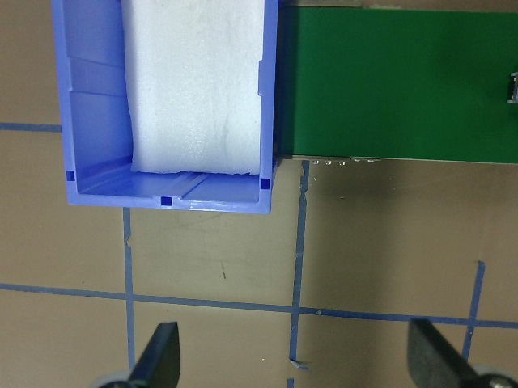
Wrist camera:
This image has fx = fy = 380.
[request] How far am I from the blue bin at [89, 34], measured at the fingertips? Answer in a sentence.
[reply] Measured from the fingertips, the blue bin at [89, 34] is 14.1 inches away.
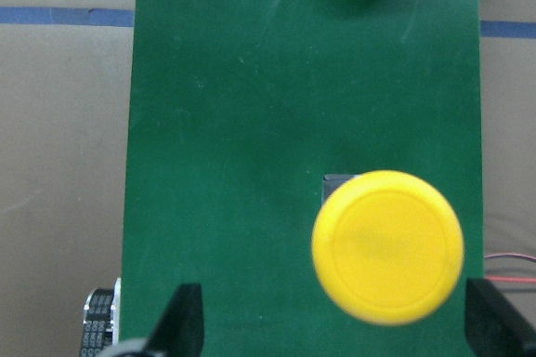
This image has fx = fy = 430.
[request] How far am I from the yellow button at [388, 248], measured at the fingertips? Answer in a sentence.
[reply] Measured from the fingertips, the yellow button at [388, 248] is 1.5 inches away.
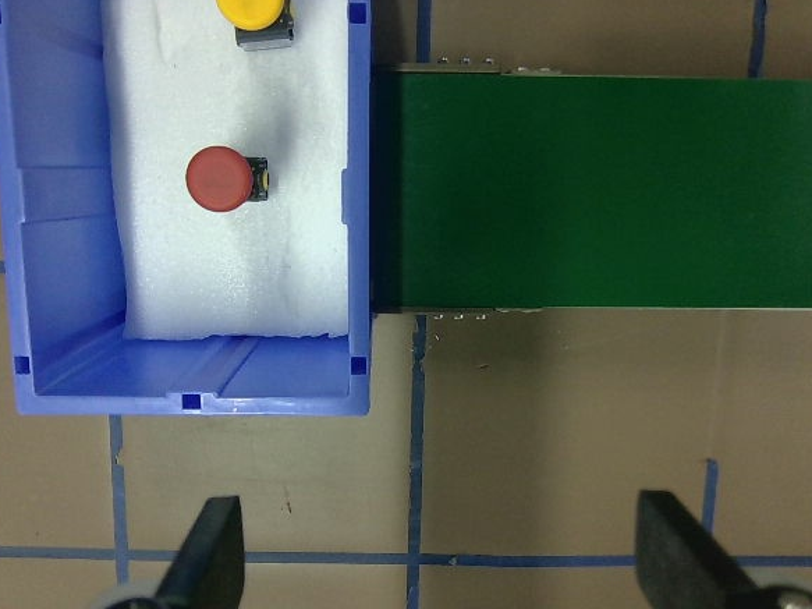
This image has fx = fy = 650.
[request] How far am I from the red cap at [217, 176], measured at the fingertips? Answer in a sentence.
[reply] Measured from the fingertips, the red cap at [217, 176] is 10.5 inches away.
